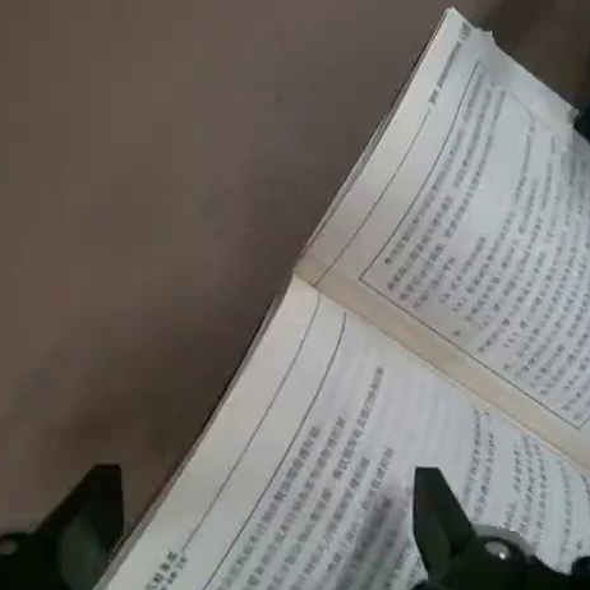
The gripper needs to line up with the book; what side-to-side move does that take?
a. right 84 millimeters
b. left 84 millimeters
a
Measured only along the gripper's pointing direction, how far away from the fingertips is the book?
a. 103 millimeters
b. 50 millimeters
b
